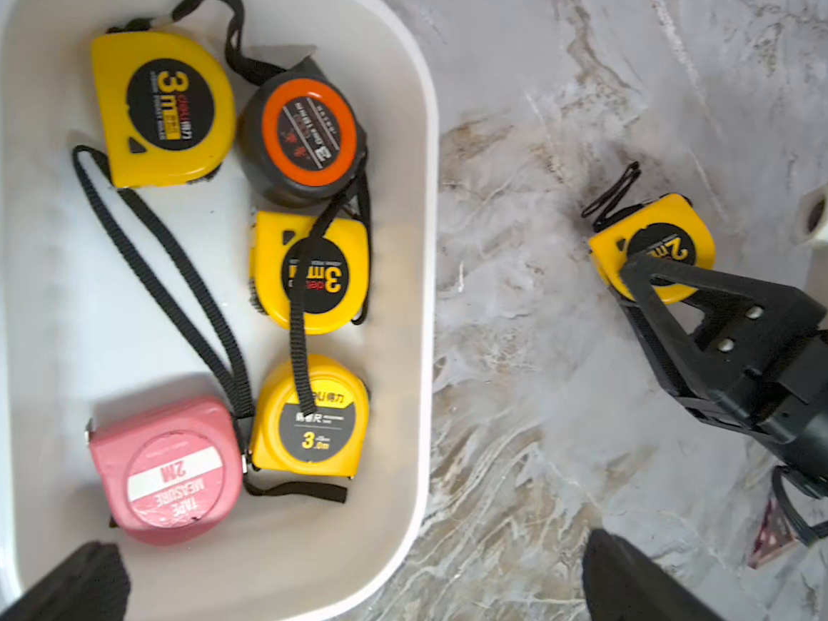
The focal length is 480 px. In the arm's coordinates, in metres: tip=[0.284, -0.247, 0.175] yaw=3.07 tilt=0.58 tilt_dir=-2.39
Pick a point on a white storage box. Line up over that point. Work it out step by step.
White storage box: at (422, 217)
Where the gripper would land: (227, 384)
Gap right in the image ~ 0.076 m
Gap up in the image ~ 0.075 m
Image right, in the arm's axes = (cos(yaw), sin(yaw)) = (cos(3.07), sin(3.07)) = (-0.997, 0.072)
Image up, in the arm's axes = (-sin(yaw), cos(yaw)) = (-0.072, -0.997)
Move = gap right * image right + gap up * image up = 0.076 * (-0.997, 0.072) + 0.075 * (-0.072, -0.997) = (-0.081, -0.069) m
New position = tip + move = (0.284, -0.247) + (-0.081, -0.069) = (0.203, -0.316) m
Distance to move = sqrt((-0.081)**2 + (-0.069)**2) = 0.106 m
Lined up to begin with (within 0.02 m)? 0.106 >= 0.02, so no
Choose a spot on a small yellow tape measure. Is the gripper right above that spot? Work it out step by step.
Small yellow tape measure: at (656, 235)
Where the gripper would land: (227, 384)
Gap right in the image ~ 0.247 m
Gap up in the image ~ 0.071 m
Image right, in the arm's axes = (cos(yaw), sin(yaw)) = (cos(3.07), sin(3.07)) = (-0.997, 0.072)
Image up, in the arm's axes = (-sin(yaw), cos(yaw)) = (-0.072, -0.997)
Move = gap right * image right + gap up * image up = 0.247 * (-0.997, 0.072) + 0.071 * (-0.072, -0.997) = (-0.251, -0.053) m
New position = tip + move = (0.284, -0.247) + (-0.251, -0.053) = (0.033, -0.300) m
Distance to move = sqrt((-0.251)**2 + (-0.053)**2) = 0.257 m
Lined up (within 0.02 m)? 0.257 >= 0.02, so no
